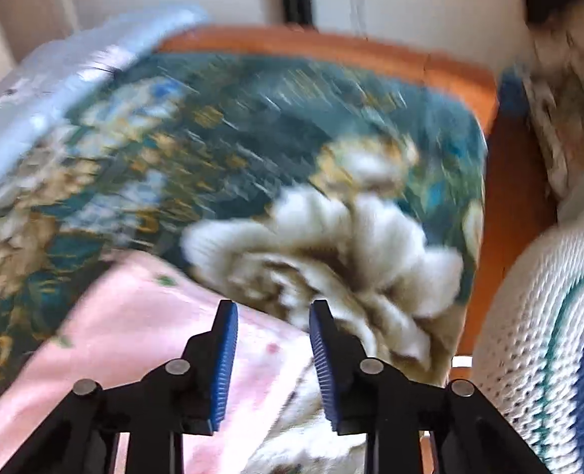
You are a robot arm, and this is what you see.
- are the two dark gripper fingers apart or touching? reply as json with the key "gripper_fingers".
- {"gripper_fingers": "apart"}
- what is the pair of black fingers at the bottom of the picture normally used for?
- they're used for gripping and picking things up.
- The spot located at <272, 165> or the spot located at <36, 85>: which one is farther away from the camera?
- My answer is the spot located at <36, 85>.
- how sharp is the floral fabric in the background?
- blurry and out of focus
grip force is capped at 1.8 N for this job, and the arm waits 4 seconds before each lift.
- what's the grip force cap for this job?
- the grip force is capped at 1.8 N.
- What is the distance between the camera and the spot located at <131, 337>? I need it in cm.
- About 20.1 cm.
